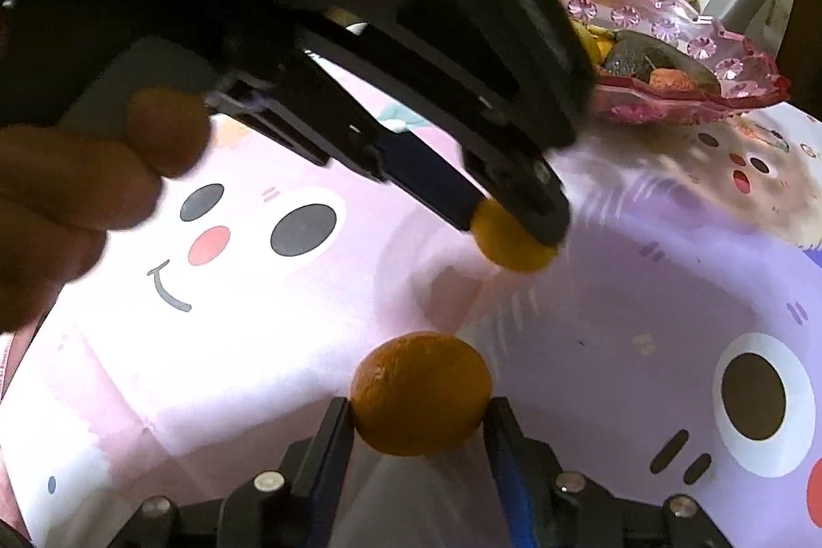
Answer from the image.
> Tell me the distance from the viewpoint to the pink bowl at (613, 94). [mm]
142
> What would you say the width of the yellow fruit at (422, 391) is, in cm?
4.2
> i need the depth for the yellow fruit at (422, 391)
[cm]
10.6
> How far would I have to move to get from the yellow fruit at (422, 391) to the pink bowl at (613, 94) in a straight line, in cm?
15.2
